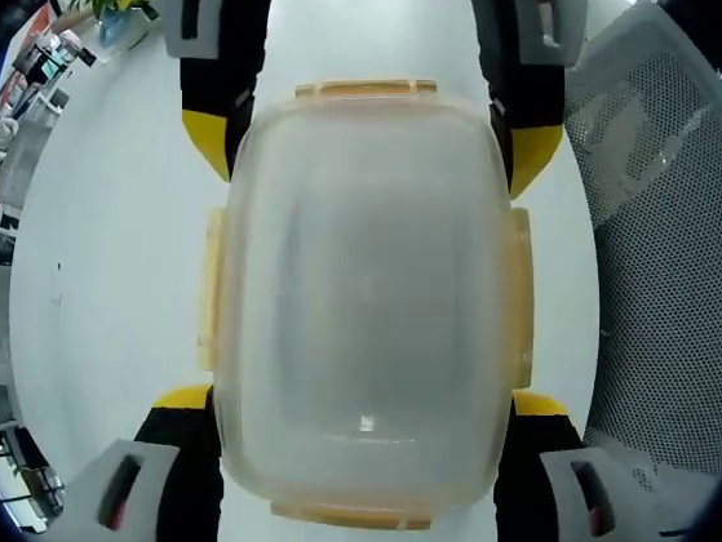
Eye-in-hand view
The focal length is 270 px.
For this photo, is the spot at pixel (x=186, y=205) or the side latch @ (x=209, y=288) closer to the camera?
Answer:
The side latch @ (x=209, y=288)
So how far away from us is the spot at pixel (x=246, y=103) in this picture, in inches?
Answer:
About 3.2 inches
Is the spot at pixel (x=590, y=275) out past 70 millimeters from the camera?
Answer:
Yes
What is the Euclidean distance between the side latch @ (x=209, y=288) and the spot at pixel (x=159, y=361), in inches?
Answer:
About 5.3 inches
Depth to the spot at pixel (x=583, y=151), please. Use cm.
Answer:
About 17.8 centimeters
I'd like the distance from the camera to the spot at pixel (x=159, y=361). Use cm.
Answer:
About 16.3 centimeters
